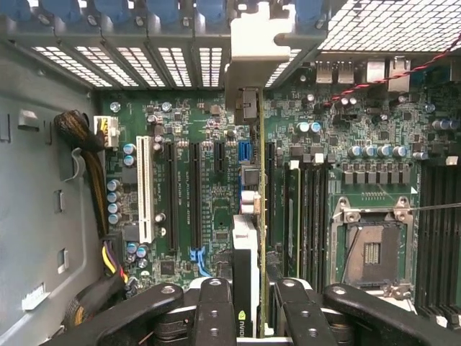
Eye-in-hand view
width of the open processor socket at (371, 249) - 7.7 centimeters.
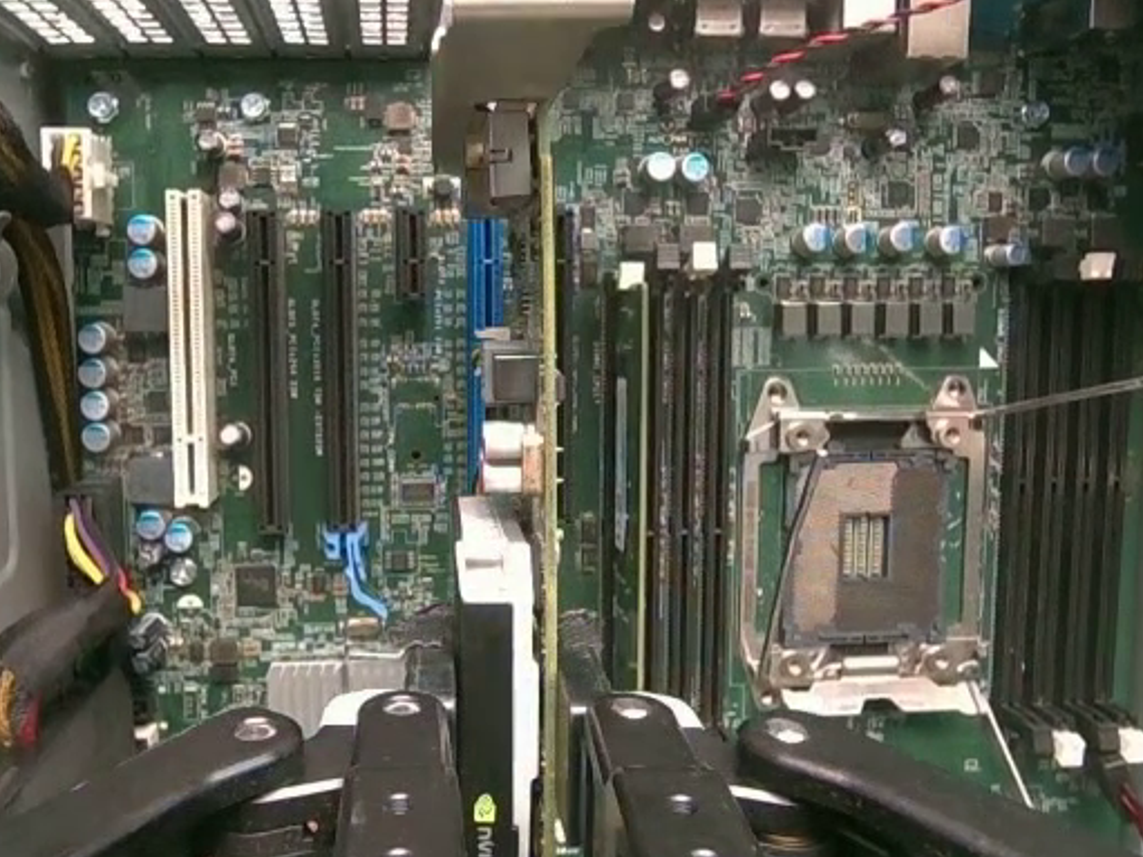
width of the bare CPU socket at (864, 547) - 7.6 centimeters.
